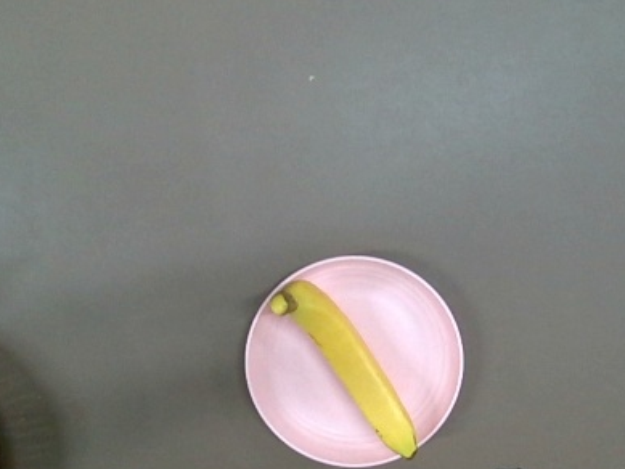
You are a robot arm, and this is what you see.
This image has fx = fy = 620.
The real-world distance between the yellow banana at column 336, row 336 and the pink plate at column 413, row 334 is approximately 7.5 centimetres.
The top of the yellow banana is 4.1 centimetres above the table.
